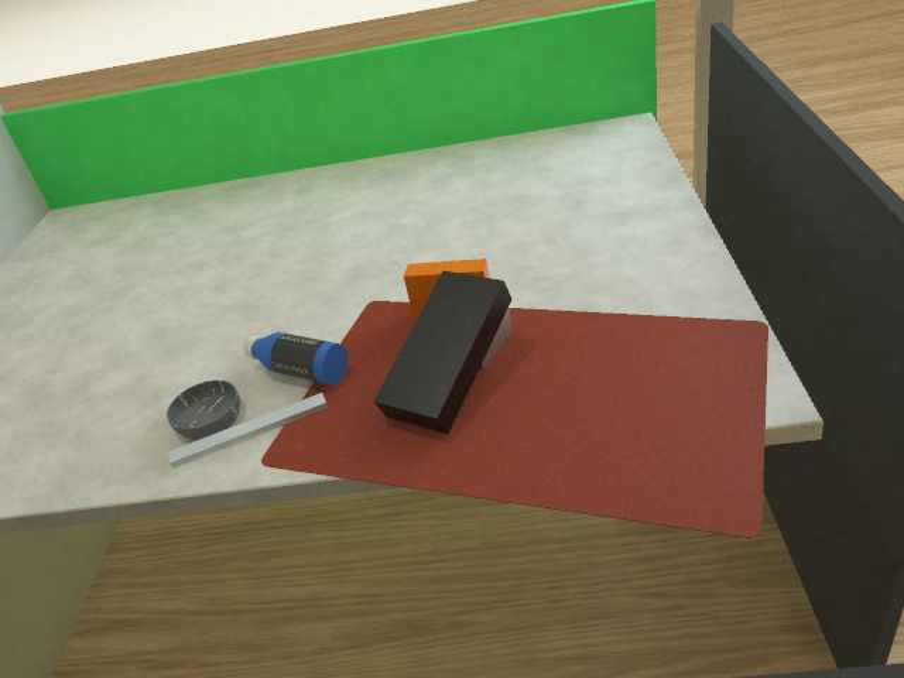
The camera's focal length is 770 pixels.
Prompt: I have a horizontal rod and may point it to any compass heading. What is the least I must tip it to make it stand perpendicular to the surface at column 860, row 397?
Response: 0 degrees

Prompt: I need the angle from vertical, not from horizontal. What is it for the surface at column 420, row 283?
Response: 2 degrees

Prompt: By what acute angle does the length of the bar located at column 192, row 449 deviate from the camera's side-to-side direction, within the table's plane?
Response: 22 degrees

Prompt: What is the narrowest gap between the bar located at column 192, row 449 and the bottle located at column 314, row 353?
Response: 0.5 inches

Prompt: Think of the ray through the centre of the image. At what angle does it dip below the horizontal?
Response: 36 degrees

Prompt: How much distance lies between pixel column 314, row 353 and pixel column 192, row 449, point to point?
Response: 7.3 inches

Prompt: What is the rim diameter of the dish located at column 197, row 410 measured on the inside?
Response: 3.4 inches

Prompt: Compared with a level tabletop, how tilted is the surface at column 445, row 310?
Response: 19 degrees

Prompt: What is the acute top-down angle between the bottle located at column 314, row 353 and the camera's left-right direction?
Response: 27 degrees

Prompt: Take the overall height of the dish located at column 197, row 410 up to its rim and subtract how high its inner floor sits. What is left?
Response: 0.9 inches

